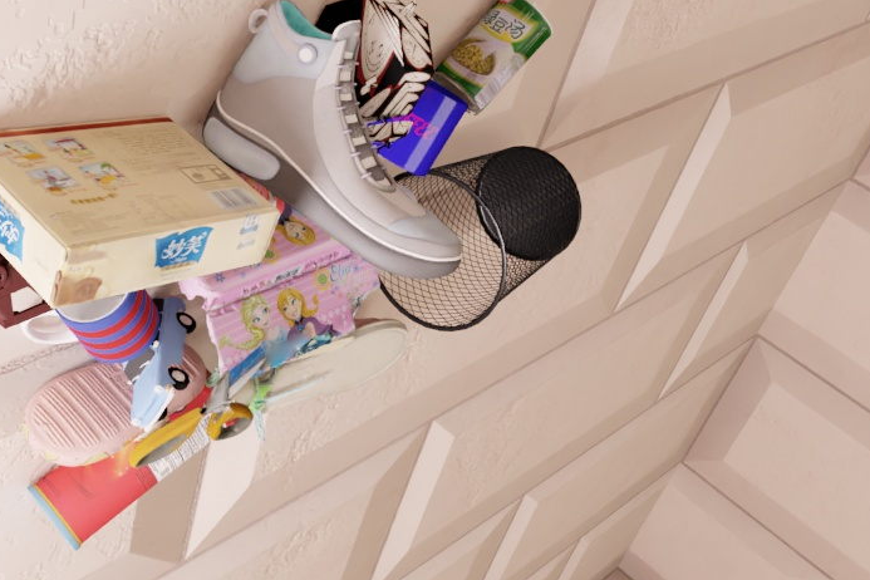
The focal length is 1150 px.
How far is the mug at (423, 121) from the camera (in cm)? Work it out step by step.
Opposite edges: (452, 93), (396, 167)
Physical size parallel to the image plane ≈ 9.6 cm
Size in the image = √((452 − 396)² + (167 − 93)²) = 93 px
Depth = focal length × physical size ÷ size in the image = 1150 × 9.6 ÷ 93 = 118.7 cm
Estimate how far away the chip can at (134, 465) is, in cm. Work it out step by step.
Opposite edges: (47, 515), (227, 387)
Physical size parallel to the image plane ≈ 22.7 cm
Size in the image = √((227 − 47)² + (515 − 387)²) = 221 px
Depth = focal length × physical size ÷ size in the image = 1150 × 22.7 ÷ 221 = 118.1 cm
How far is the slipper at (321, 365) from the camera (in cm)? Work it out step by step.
Opposite edges: (253, 409), (407, 330)
Physical size parallel to the image plane ≈ 20.4 cm
Size in the image = √((407 − 253)² + (409 − 330)²) = 173 px
Depth = focal length × physical size ÷ size in the image = 1150 × 20.4 ÷ 173 = 135.6 cm
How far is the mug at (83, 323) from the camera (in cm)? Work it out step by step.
Opposite edges: (25, 334), (160, 307)
Physical size parallel to the image plane ≈ 12.2 cm
Size in the image = √((160 − 25)² + (334 − 307)²) = 138 px
Depth = focal length × physical size ÷ size in the image = 1150 × 12.2 ÷ 138 = 101.7 cm
